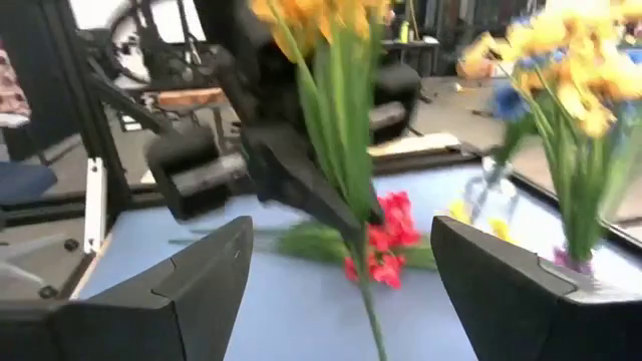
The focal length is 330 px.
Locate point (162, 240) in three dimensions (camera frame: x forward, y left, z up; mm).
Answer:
(505, 246, -98)

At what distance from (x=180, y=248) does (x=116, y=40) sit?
1.847 m

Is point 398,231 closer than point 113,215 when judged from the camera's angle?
Yes

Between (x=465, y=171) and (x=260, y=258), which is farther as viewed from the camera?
(x=465, y=171)

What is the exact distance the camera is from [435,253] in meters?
0.104

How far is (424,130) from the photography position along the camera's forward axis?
126.71 inches

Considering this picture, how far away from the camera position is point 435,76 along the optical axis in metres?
4.796

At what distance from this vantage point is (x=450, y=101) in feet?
13.583

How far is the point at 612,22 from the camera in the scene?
0.212 metres

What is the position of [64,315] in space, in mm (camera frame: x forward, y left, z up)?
(36, 28, -15)

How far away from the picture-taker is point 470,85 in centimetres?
453.3

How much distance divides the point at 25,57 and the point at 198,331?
4212mm

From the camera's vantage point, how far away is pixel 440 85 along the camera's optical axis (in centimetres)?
465.7

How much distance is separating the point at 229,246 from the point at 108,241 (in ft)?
1.748

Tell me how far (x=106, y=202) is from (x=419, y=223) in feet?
1.703

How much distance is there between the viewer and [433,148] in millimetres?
757

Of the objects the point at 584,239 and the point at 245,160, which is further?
the point at 584,239

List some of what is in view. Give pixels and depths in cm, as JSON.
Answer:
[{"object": "yellow sprig", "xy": [336, 60], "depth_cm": 14.9}]
